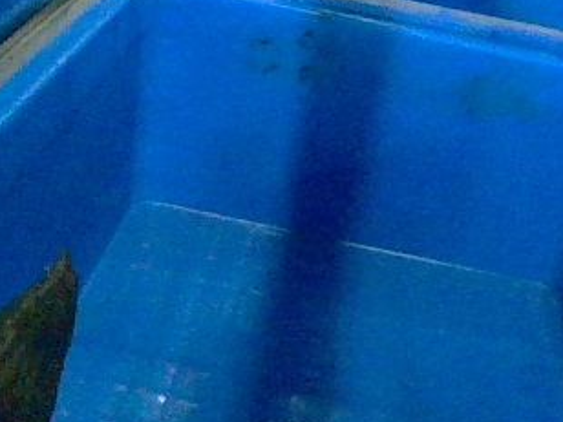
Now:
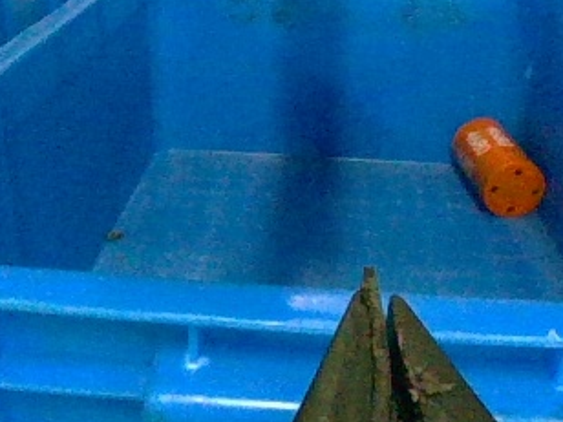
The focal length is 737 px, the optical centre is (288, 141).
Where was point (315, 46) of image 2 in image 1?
[344, 113]
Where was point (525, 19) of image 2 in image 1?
out of view
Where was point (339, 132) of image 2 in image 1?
[358, 216]
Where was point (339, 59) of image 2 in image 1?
[371, 132]
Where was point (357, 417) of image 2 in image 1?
on the gripper
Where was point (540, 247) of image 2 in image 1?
out of view
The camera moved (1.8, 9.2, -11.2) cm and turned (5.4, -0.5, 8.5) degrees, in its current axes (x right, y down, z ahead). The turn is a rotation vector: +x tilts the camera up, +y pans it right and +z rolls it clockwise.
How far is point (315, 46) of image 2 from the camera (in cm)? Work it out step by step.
In image 1: (344, 113)
Lens distortion: small
Corrected for the turn = (344, 113) rotated by (-5.4, 0.5, -8.5) degrees = (351, 174)
Shift in y = 174 - 46 = 128 px
Pixels from centre = 174 - 141 = 33 px
Depth = (focal length * move down - pixels from centre * move ahead) / shift = (737 * 9.2 - 33 * (-11.2)) / 128 = (6780.4 - (-369.6)) / 128 = 7150 / 128 = 55.9 cm
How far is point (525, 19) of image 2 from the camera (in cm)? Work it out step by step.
In image 1: out of view, so can't triangulate
Depth by eye ~ 54.3 cm
